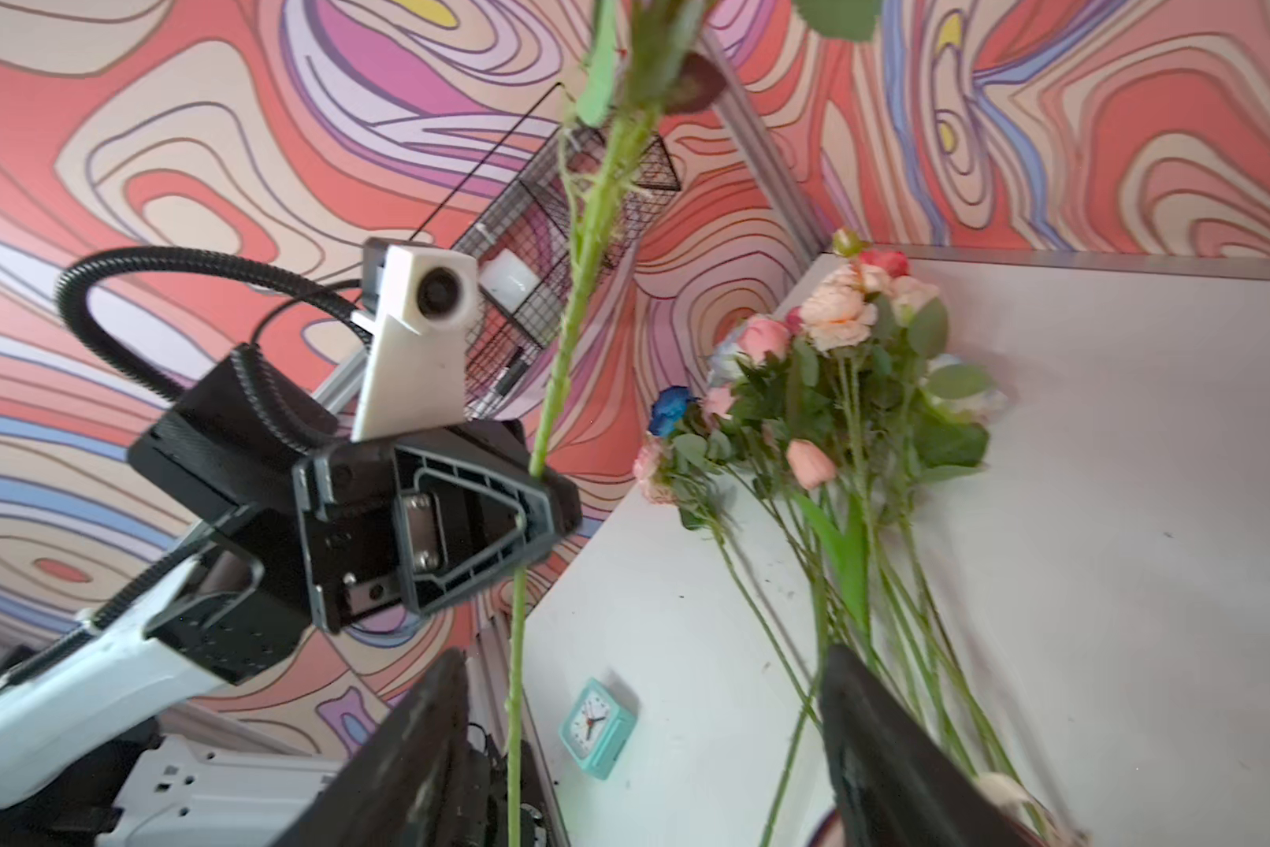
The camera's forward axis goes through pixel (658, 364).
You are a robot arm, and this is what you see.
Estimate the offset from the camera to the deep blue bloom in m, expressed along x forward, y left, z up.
(0.652, -0.048, -0.034)

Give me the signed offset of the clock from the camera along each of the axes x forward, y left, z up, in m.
(0.520, 0.034, -0.323)

